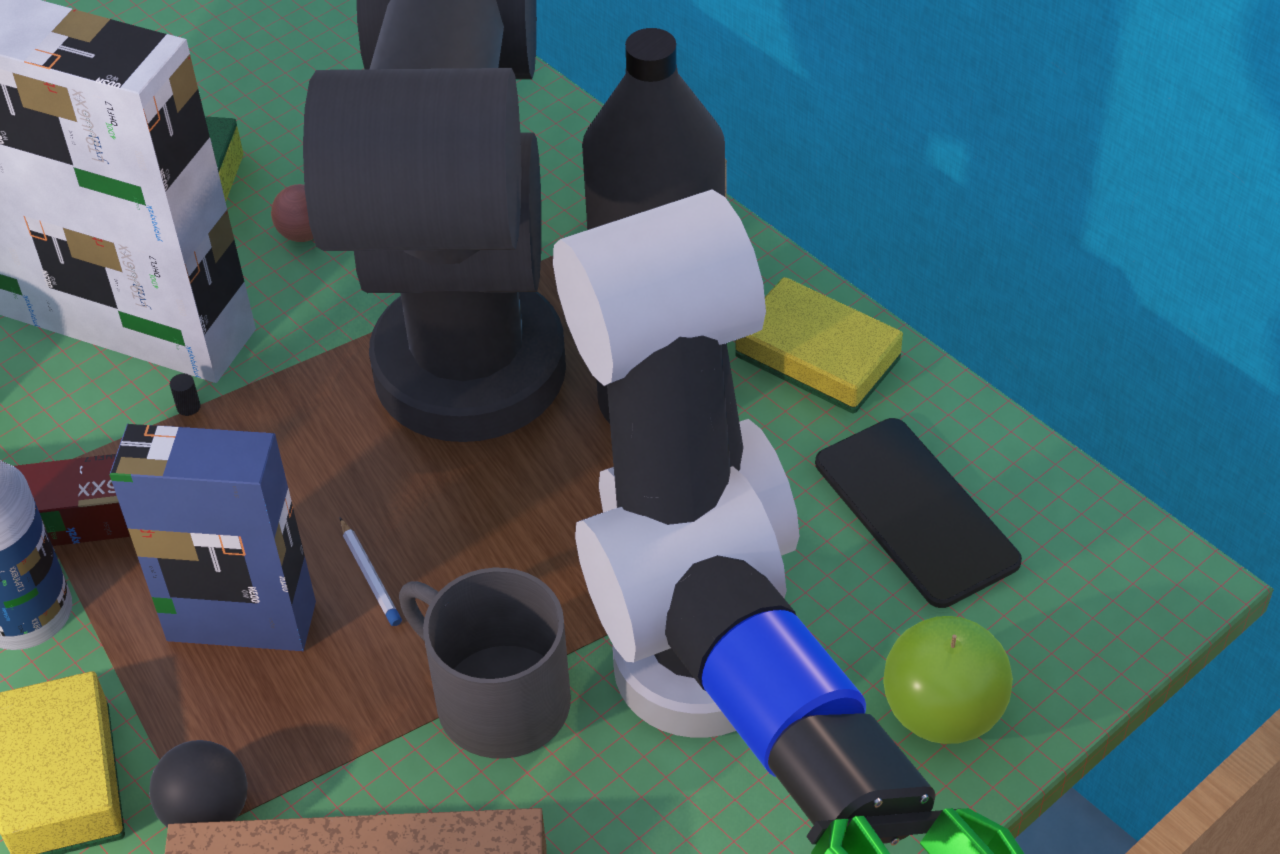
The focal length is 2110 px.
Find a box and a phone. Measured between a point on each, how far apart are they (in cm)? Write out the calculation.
Box: pixel (215, 535), depth ≈ 125.3 cm
Phone: pixel (918, 512), depth ≈ 139.0 cm
Gap in the image plane ≈ 43.6 cm
Depth gap = 139.0 - 125.3 = 13.7 cm
Total distance = √(gap in the image plane² + depth gap²) = √(43.6² + 13.7²) = 45.7 cm
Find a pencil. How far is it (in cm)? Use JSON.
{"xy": [370, 575], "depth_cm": 136.8}
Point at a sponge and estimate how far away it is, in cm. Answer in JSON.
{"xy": [822, 345], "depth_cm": 146.2}
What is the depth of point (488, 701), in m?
1.236
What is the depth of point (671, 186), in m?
1.267
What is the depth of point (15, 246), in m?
1.465
